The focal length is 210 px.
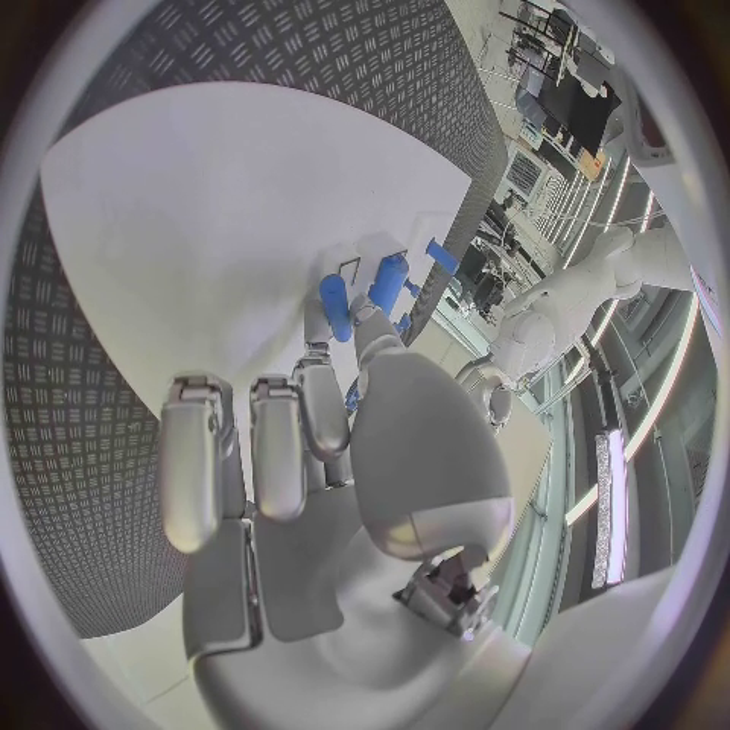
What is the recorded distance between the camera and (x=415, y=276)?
11.02 inches

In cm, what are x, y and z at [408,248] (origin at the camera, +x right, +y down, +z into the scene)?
(5.4, -9.9, 20.3)

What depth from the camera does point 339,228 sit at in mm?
113

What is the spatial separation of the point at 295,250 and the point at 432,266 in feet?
1.065

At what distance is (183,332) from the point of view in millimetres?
69

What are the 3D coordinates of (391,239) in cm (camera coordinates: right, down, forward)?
(2.7, -8.3, 15.6)

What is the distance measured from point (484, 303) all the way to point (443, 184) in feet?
5.733

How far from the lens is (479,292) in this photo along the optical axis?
1.579m

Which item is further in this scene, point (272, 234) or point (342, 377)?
point (342, 377)

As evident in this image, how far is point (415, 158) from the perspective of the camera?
12.3 centimetres

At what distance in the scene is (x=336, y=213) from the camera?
10.4 cm

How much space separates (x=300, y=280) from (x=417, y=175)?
12.2 cm

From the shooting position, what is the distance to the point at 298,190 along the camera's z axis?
78mm

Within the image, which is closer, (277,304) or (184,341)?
(184,341)

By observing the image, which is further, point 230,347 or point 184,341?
point 230,347

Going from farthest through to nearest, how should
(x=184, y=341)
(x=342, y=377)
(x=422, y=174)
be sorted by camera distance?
(x=342, y=377) > (x=422, y=174) > (x=184, y=341)

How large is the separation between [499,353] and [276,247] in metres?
0.385

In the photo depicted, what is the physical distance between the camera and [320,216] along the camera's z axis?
0.096 metres

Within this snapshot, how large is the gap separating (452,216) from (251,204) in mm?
298

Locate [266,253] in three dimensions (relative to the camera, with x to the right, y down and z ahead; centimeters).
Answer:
(-4.3, -4.1, 8.5)

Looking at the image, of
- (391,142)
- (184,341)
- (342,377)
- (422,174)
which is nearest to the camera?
(184,341)

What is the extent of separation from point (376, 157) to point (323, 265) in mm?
63

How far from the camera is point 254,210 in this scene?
6.8 centimetres
